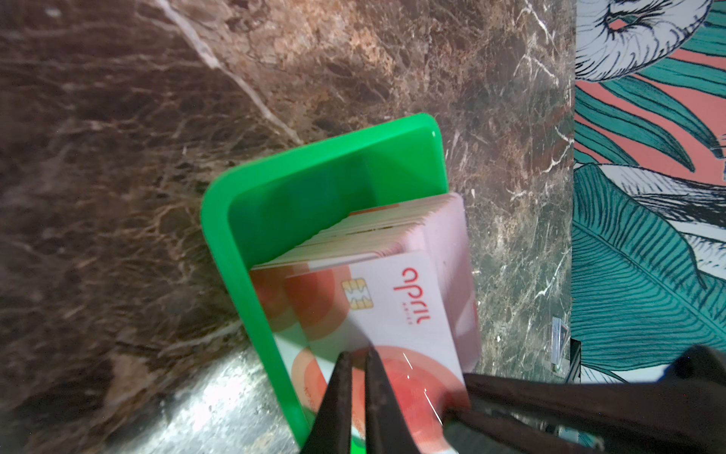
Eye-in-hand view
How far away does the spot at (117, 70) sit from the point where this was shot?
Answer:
about 7.6 centimetres
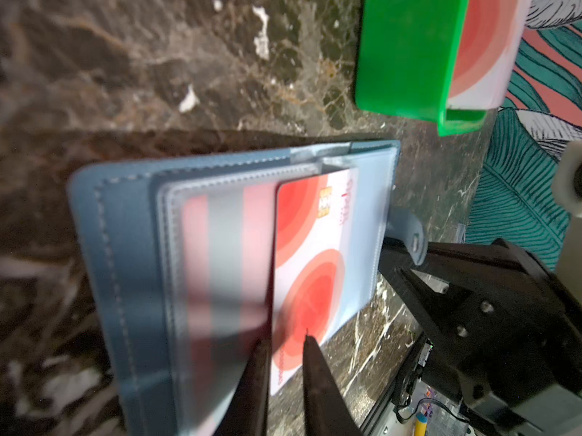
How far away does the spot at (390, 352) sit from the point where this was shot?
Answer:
about 29.2 centimetres
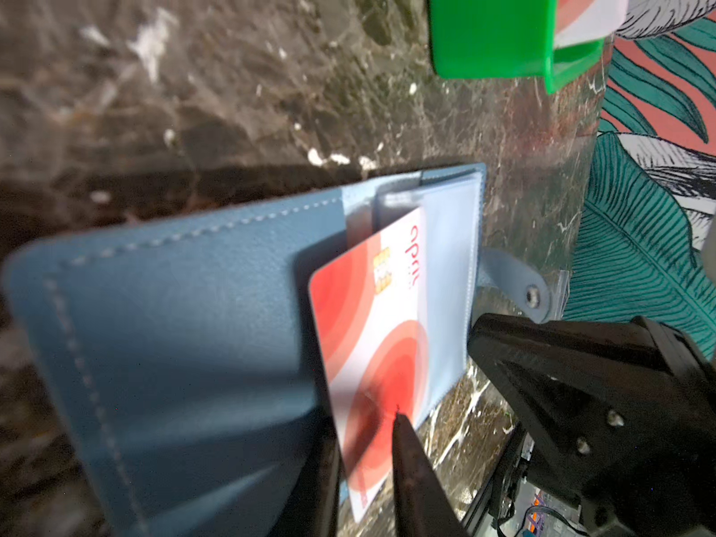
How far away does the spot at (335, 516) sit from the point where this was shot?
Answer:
about 7.8 centimetres
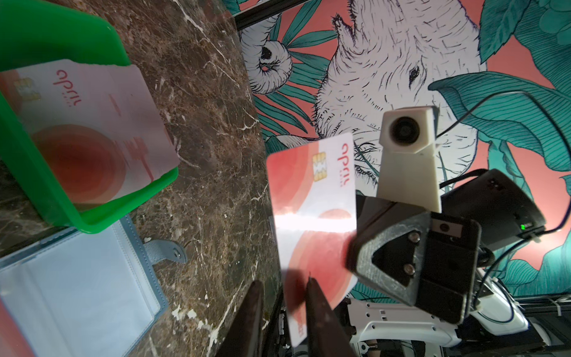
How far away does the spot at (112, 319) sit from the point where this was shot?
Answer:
about 15.7 centimetres
